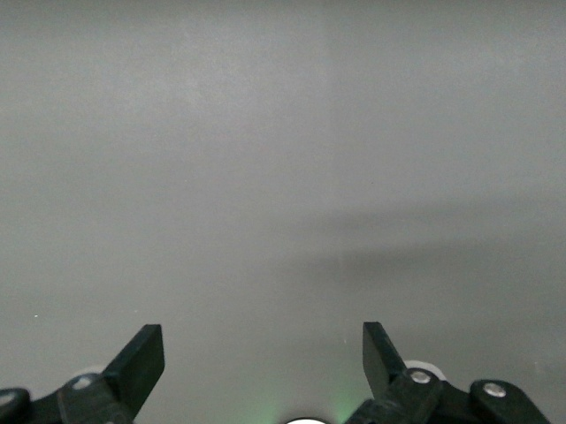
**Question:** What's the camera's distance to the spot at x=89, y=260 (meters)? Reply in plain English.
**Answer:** Roughly 0.603 meters from the viewpoint.

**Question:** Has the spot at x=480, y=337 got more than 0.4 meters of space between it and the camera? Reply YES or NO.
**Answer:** YES.

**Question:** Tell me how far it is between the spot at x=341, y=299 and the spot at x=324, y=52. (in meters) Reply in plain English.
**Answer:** The distance is about 0.413 meters.

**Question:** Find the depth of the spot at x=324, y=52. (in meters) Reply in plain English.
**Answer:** Close to 0.523 meters.

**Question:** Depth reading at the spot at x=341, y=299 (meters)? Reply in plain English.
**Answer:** Roughly 0.613 meters from the viewpoint.

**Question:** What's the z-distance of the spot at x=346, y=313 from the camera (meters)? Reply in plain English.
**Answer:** That's 0.618 meters.

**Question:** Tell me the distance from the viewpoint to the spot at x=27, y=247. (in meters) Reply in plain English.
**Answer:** 0.599 meters.

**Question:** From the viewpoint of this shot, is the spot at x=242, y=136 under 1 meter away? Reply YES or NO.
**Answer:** YES.

